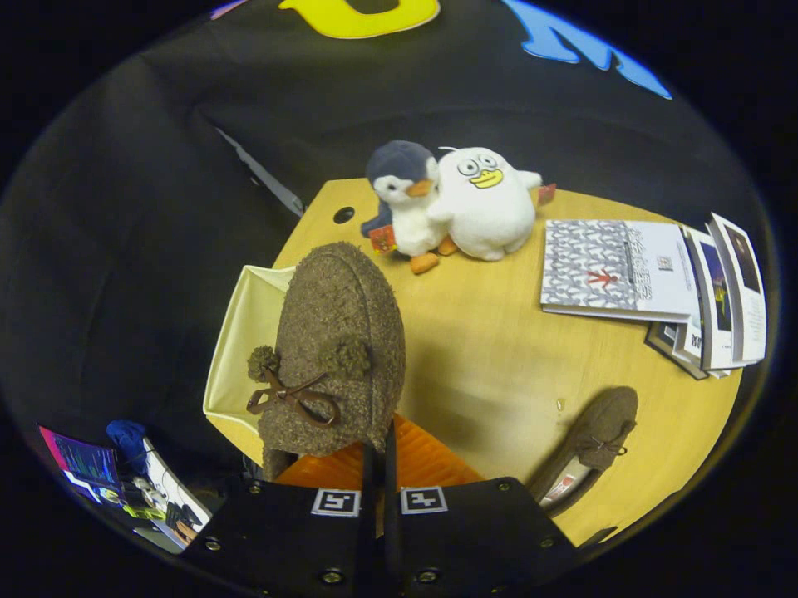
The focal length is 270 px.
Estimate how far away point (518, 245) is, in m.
0.39
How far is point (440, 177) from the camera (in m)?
0.34
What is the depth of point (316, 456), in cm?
9.6
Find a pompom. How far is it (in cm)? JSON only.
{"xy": [343, 358], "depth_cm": 11.1}
